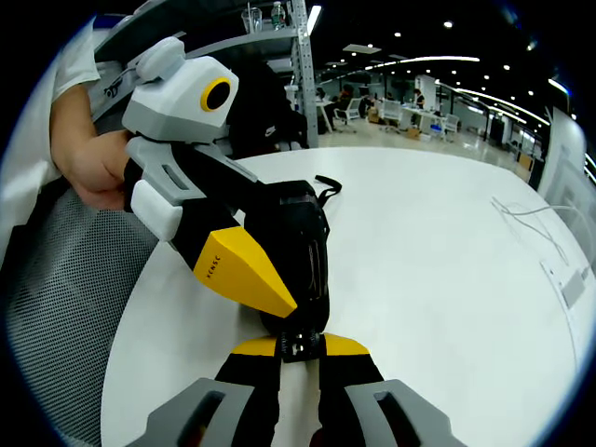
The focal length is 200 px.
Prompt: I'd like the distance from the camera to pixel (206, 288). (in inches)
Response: 6.9 in

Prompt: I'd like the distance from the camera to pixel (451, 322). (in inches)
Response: 4.6 in

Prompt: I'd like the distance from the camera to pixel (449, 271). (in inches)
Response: 6.1 in

